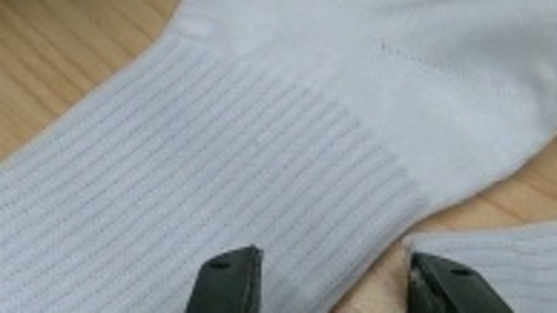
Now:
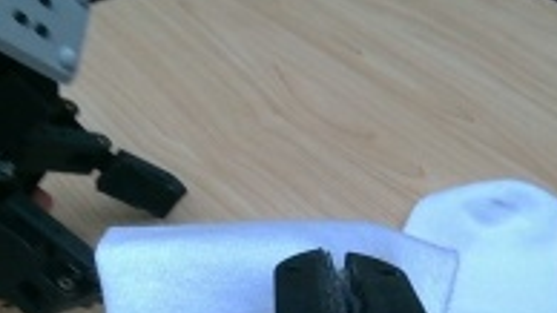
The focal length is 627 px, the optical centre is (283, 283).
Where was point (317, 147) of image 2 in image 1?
out of view
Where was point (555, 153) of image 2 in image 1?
out of view
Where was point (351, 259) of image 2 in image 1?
moved
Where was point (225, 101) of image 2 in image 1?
out of view
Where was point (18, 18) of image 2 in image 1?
moved
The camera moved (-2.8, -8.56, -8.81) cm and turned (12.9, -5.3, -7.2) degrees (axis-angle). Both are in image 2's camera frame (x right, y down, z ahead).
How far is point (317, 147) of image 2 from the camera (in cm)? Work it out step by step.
In image 1: out of view, so can't triangulate
Estimated depth ≈ 36.6 cm
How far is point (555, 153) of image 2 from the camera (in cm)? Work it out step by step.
In image 1: out of view, so can't triangulate
Estimated depth ≈ 36.5 cm
